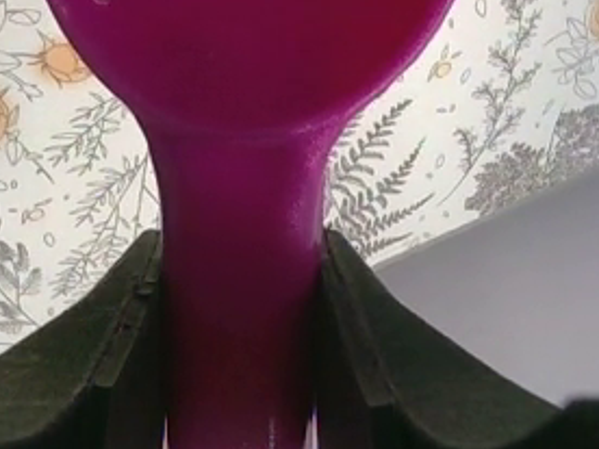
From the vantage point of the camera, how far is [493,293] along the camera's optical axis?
1.606ft

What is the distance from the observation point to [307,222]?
4.67 inches

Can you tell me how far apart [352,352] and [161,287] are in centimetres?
3.3

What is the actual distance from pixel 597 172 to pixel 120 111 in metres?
0.321

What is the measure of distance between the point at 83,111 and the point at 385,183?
0.521 feet

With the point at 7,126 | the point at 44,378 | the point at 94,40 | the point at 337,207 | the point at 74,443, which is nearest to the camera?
the point at 74,443

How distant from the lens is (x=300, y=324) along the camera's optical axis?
0.124 m

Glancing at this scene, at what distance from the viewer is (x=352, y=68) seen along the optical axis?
109 mm

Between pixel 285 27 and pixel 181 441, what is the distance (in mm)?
62

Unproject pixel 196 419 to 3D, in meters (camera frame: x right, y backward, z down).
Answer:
(-0.015, -0.125, 0.028)

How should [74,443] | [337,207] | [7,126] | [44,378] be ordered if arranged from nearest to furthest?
[74,443] → [44,378] → [7,126] → [337,207]

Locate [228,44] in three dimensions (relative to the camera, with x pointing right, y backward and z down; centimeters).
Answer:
(-0.9, -10.7, -2.3)

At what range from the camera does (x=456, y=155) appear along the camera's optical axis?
0.413 m

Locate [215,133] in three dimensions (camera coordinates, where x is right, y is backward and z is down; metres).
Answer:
(-0.011, -0.109, -0.012)

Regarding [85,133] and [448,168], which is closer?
[85,133]

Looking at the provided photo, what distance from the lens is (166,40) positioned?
0.107 meters

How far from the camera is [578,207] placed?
1.681 ft

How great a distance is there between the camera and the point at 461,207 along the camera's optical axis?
44.8cm

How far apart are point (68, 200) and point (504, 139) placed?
0.695ft

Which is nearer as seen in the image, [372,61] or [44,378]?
[44,378]

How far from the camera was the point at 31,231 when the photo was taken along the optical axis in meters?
0.339

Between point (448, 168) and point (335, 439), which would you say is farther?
point (448, 168)
